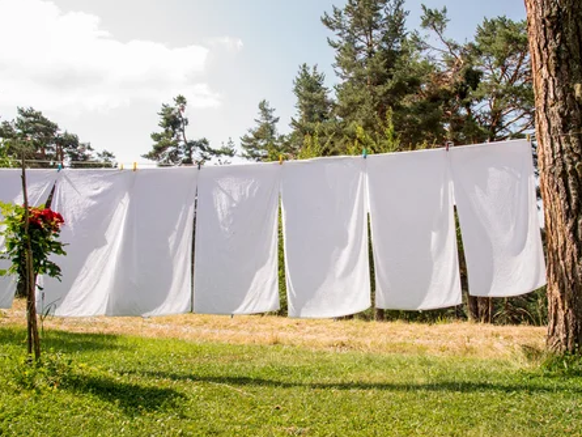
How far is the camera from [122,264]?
565 centimetres

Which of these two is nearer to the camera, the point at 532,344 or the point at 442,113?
the point at 532,344

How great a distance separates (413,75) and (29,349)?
45.8ft

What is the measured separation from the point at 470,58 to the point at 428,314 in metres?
8.74

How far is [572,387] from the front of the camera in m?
3.55

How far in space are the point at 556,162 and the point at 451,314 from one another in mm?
14170

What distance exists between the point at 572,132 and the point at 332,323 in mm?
6088

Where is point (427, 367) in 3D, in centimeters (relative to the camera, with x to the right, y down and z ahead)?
(138, 150, 467)

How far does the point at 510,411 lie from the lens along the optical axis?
3.19m

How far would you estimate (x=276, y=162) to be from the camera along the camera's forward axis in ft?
17.8

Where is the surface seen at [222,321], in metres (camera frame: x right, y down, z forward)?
(-1.40, 2.14, 9.89)

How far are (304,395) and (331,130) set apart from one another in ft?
49.8

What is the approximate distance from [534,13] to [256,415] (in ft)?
14.4

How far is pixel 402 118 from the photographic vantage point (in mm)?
15185

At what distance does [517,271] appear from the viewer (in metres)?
4.60

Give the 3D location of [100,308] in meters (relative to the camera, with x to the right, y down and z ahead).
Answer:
(-2.24, 1.06, 5.68)

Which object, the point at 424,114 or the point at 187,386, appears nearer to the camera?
the point at 187,386

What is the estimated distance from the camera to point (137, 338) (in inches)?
281

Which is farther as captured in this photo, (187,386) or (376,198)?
(376,198)

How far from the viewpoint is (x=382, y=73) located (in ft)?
52.8

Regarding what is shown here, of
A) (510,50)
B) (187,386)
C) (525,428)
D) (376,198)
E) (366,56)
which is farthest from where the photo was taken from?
(366,56)

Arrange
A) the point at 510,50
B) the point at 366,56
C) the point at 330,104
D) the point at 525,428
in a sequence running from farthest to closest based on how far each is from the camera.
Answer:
the point at 330,104 → the point at 366,56 → the point at 510,50 → the point at 525,428

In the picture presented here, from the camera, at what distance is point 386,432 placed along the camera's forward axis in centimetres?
295
